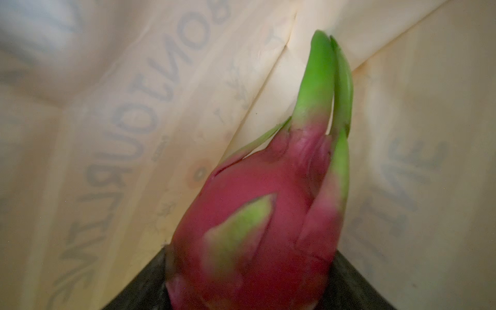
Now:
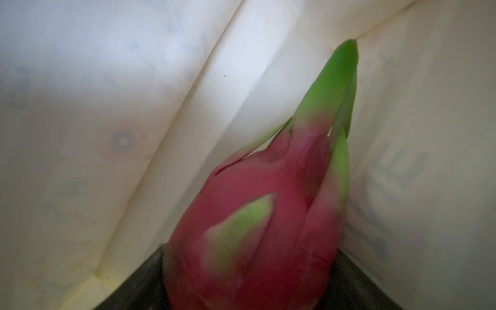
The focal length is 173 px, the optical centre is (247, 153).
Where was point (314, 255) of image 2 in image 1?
on the gripper
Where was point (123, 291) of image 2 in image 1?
on the gripper
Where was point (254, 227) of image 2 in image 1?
moved
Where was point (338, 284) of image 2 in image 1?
on the gripper
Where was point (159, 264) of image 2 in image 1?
on the gripper
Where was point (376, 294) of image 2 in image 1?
on the gripper
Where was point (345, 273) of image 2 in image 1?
on the gripper
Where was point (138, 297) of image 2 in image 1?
on the gripper
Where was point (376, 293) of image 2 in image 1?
on the gripper
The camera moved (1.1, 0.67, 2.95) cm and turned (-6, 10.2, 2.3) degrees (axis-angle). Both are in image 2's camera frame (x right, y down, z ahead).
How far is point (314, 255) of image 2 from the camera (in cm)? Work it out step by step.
Match in image 1: it moves with the camera, so can't triangulate
Estimated depth: about 6.9 cm
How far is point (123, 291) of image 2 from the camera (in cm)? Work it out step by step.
Match in image 1: it moves with the camera, so can't triangulate
Estimated depth: about 6.3 cm
